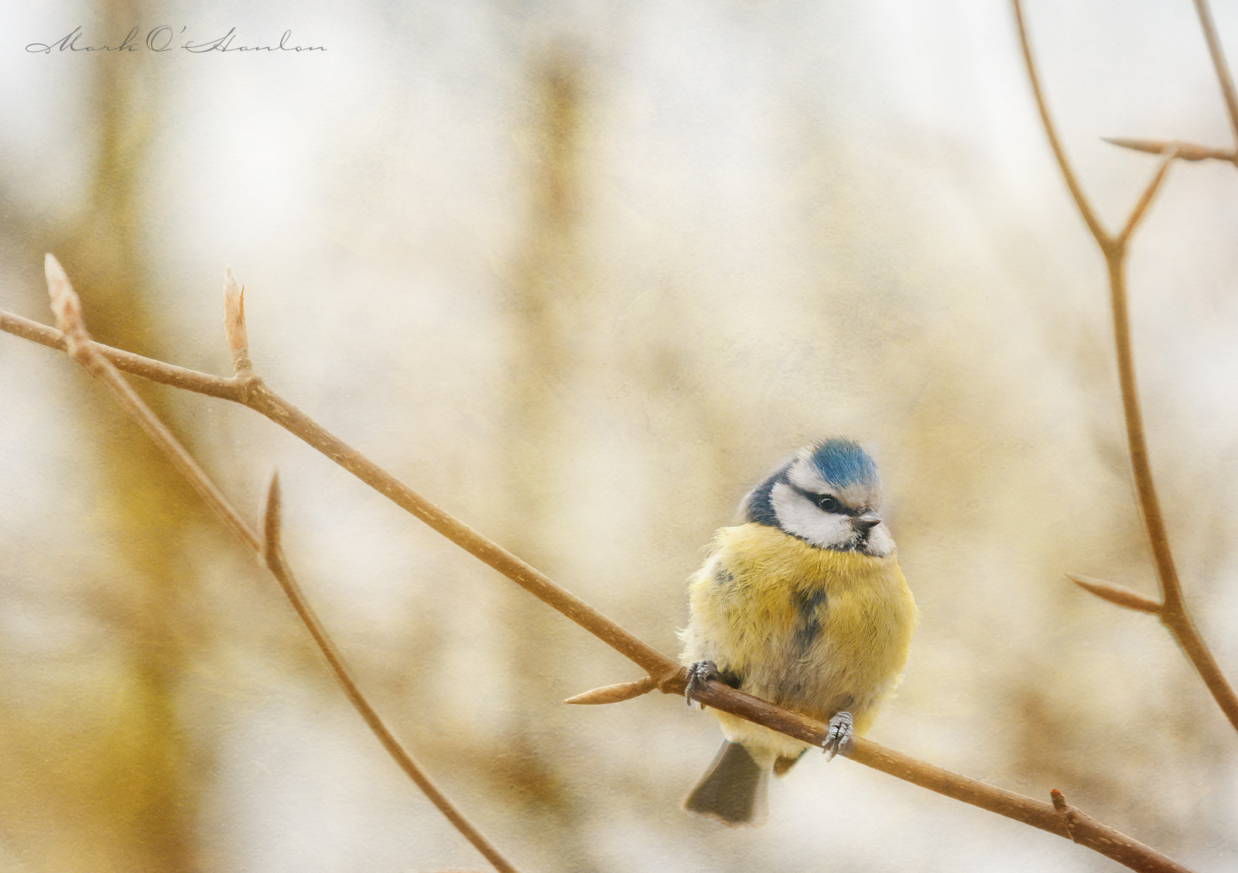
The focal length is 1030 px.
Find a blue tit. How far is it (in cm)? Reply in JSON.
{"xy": [798, 617], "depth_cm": 25.6}
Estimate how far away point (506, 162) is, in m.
0.303
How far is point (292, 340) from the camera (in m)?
0.292
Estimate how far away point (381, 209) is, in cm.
29.8
